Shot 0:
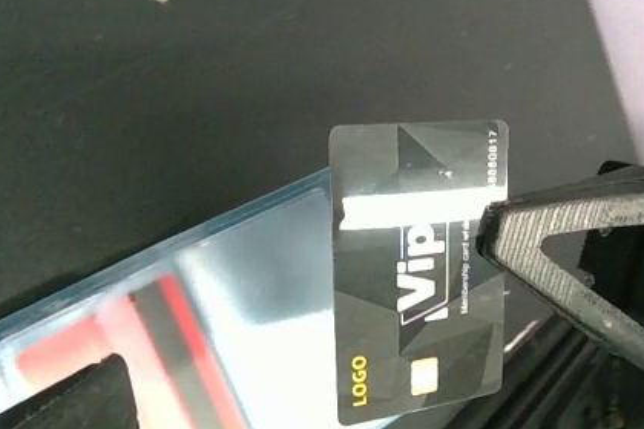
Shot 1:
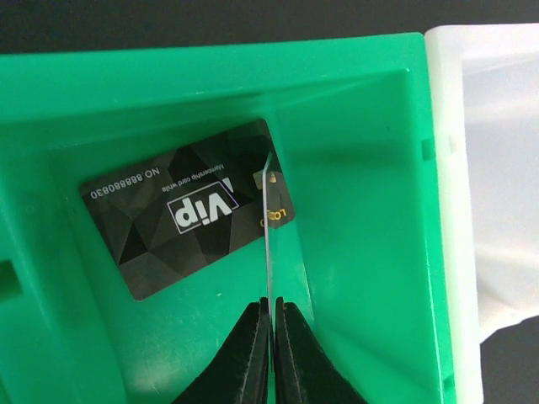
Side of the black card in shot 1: left.
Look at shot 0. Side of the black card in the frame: right.
